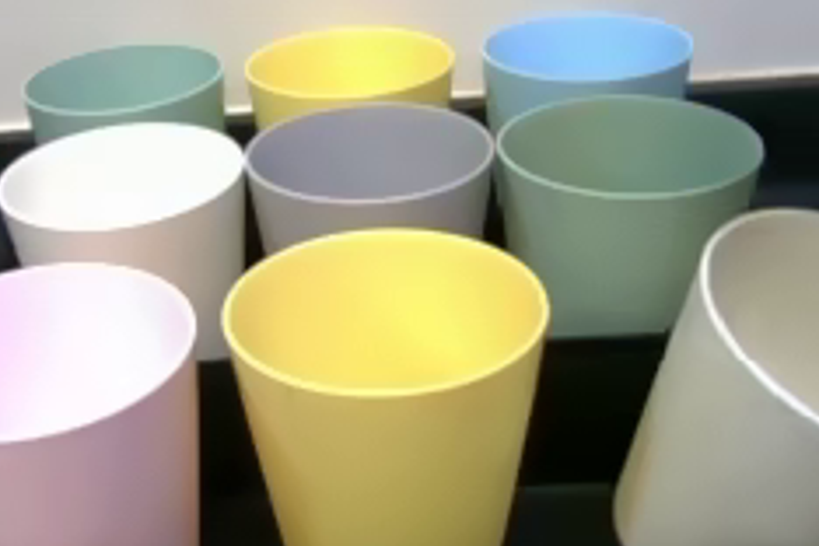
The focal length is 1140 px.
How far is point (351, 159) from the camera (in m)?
0.366
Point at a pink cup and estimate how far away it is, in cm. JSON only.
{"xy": [29, 379], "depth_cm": 28.5}
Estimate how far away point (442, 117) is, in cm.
35.4
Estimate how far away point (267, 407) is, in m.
0.247
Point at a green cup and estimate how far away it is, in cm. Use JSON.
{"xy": [628, 166], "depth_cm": 35.7}
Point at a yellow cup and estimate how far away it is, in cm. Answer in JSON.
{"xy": [386, 320], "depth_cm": 29.7}
